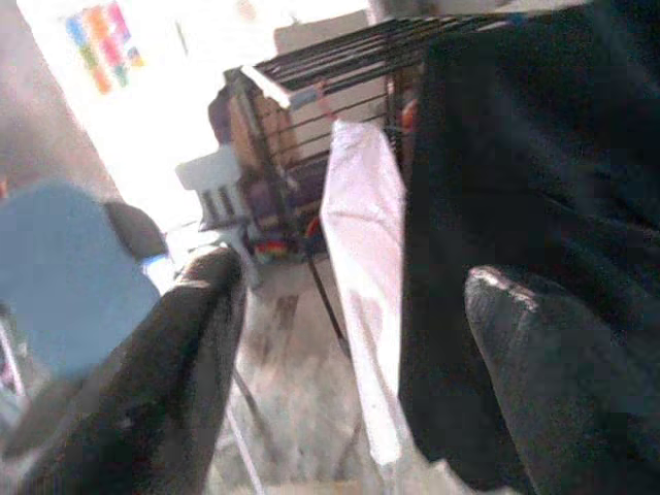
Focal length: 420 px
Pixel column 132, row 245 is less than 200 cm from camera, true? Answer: Yes
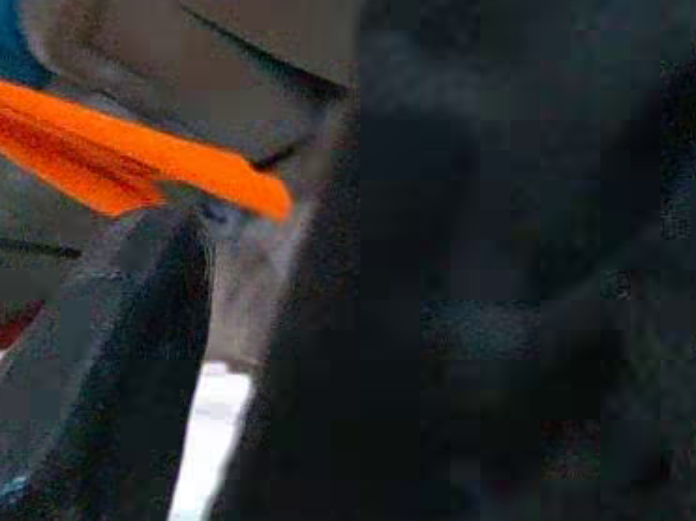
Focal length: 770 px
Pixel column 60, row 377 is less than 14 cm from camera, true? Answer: Yes
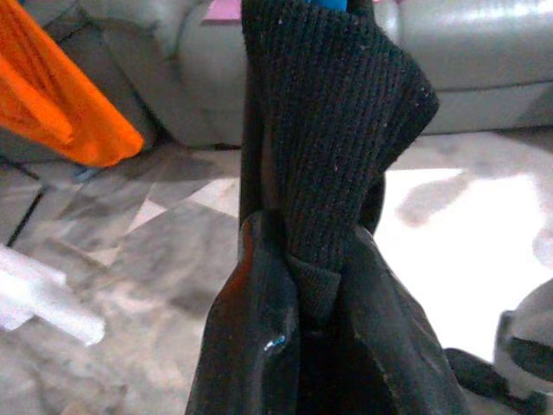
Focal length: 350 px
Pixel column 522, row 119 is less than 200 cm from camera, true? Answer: Yes
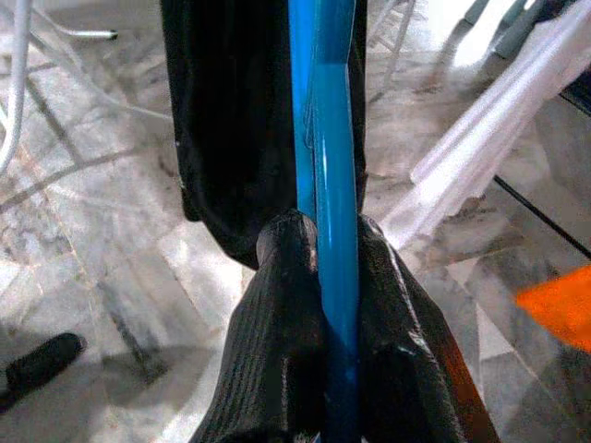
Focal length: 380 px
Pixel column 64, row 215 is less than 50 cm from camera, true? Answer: No
